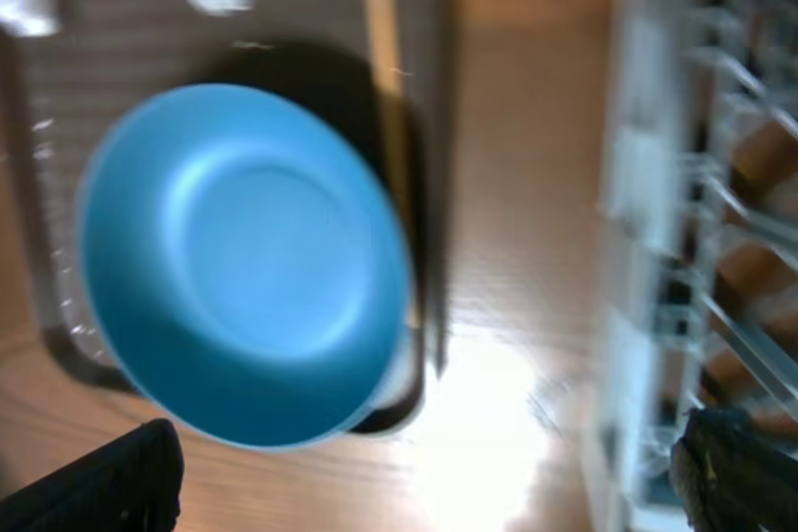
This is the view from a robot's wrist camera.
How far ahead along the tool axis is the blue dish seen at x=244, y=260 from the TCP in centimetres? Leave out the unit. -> 22.2
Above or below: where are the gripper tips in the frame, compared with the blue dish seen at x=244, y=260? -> below
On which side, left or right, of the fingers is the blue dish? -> left
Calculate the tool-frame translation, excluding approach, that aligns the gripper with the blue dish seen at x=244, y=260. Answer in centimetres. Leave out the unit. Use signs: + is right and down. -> -11.1, 5.2
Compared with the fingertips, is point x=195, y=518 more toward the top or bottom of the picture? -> bottom
